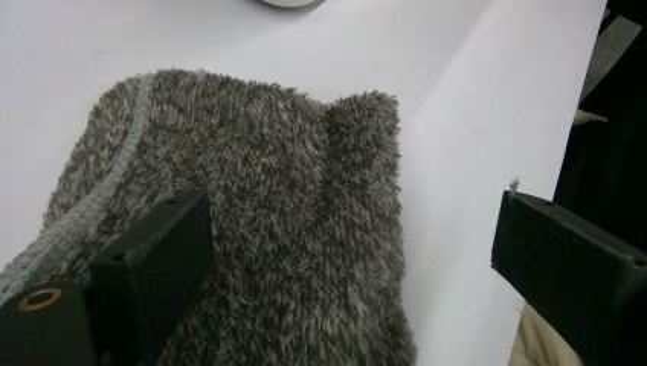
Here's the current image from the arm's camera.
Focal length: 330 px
Query: How much farther from the viewer is pixel column 455, row 249 than pixel column 305, row 191?
Result: approximately 28 mm
Query: How much farther from the viewer is pixel column 478, row 247 than pixel column 281, row 160?
Result: approximately 28 mm
Query: How much farther from the viewer is pixel column 418, row 174 than pixel column 318, row 348?
Result: approximately 85 mm
Query: Between pixel column 478, row 247 and pixel column 455, row 249, how far is it?
Result: approximately 13 mm
Query: Is the camera more than 60 mm away from pixel column 199, row 75? Return a boolean.
Result: true
